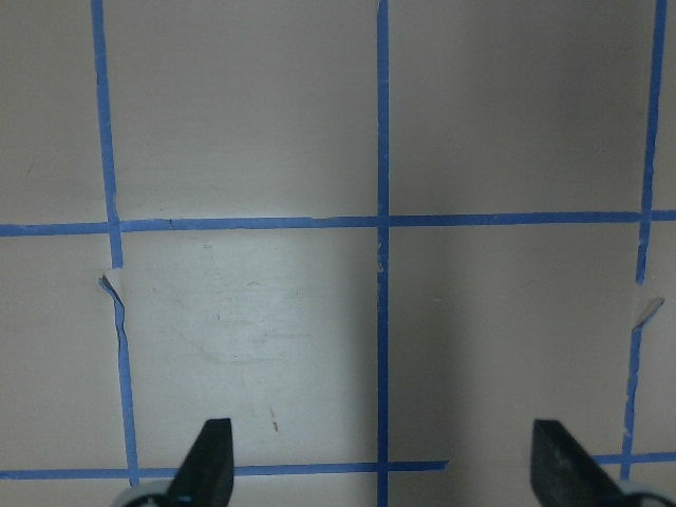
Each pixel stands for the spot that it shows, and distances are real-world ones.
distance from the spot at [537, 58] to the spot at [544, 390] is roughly 30.7cm
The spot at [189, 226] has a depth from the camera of 44.1cm.
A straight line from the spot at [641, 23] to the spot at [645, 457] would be 41.1cm long.
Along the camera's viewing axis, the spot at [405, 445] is 47.7cm out.
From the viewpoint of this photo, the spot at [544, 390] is 47.2cm away.
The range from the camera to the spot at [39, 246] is 44.1cm.
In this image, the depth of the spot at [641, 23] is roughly 42.5cm.
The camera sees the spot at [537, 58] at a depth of 42.8cm.
